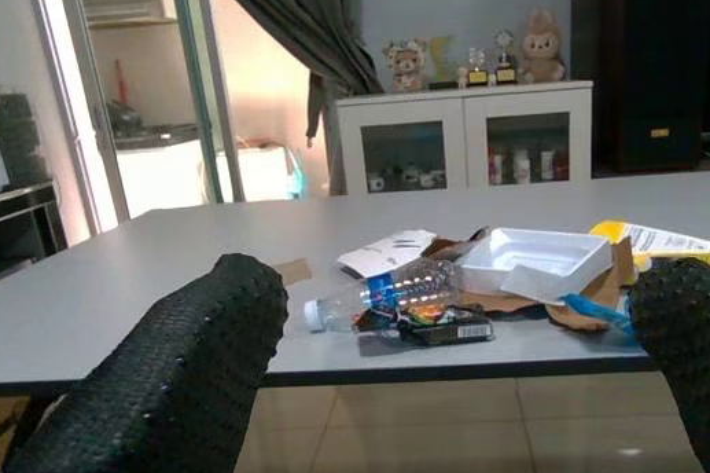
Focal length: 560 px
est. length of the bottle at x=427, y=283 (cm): 14.7
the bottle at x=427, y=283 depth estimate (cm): 51.7
